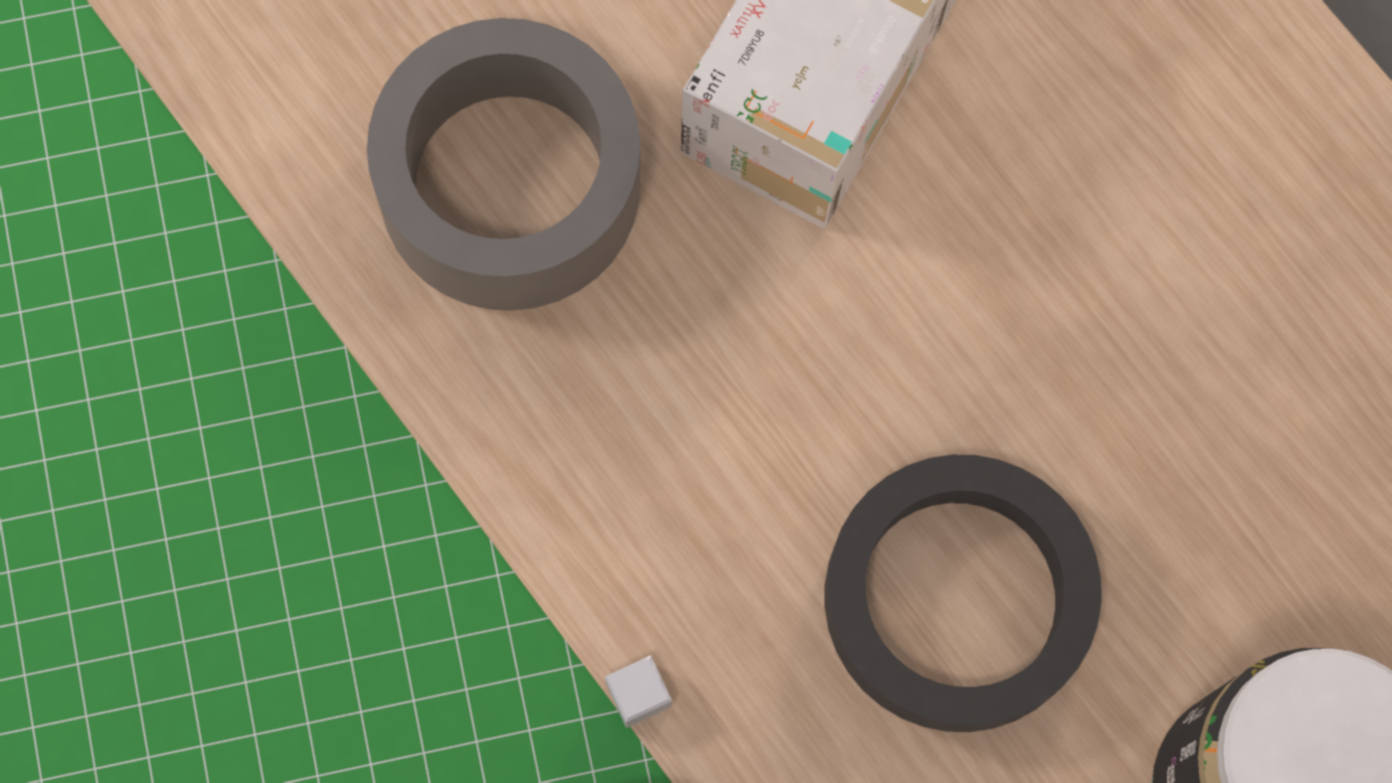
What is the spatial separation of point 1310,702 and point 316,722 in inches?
14.77

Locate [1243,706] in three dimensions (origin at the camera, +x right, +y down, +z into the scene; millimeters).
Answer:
(186, 107, 912)

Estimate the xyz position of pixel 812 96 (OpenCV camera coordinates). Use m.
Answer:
(0.044, -0.112, 1.018)

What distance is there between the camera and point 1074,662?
101.6 cm

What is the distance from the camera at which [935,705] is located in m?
1.011

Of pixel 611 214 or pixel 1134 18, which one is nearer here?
pixel 611 214

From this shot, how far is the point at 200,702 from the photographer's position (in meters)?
1.032

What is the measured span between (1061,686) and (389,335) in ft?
0.977

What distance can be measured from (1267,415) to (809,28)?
0.240m

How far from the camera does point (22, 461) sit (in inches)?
41.49

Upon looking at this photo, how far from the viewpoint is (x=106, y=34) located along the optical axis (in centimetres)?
109.8

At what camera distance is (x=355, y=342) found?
1.067 metres

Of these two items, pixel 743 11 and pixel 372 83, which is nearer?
pixel 743 11

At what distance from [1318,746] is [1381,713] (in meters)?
0.025

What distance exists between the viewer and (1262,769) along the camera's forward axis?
2.974ft

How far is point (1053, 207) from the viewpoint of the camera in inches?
42.76

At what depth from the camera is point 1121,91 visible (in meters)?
1.099

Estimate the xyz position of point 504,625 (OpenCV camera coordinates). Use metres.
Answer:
(-0.074, 0.091, 1.041)

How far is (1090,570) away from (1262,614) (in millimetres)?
76

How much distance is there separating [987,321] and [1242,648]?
16.3 cm
